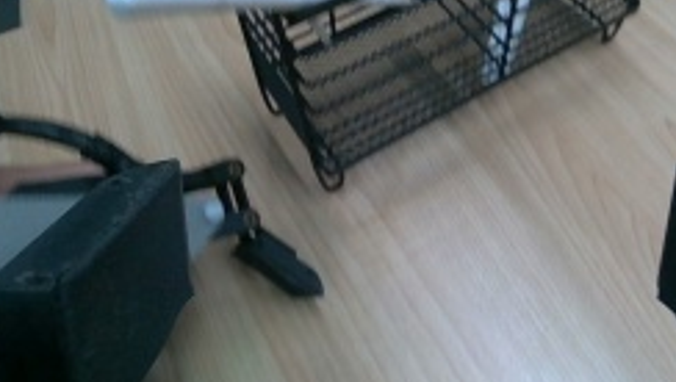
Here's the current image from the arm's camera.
- The surface at x=295, y=322 is how far from the camera? Measure in centimeters.
- approx. 28.0 cm
- hey which is further back, the surface at x=195, y=81 or the surface at x=527, y=236
- the surface at x=195, y=81
- Along the viewing direction, how far away is the surface at x=627, y=178? Measure in centimeters.
- approx. 29.4 cm
- Measure the straight-line distance from the surface at x=34, y=214 to the surface at x=295, y=322. Measure in centimeters.
- approx. 13.7 cm
- Range to the surface at x=408, y=73? Measure in centimeters.
- approx. 34.7 cm
- camera to the surface at x=34, y=214 distance pls
Measure in centimeters.
- approx. 17.2 cm
- Need depth of the surface at x=247, y=137 from the camera. Measure in centimeters.
- approx. 34.1 cm
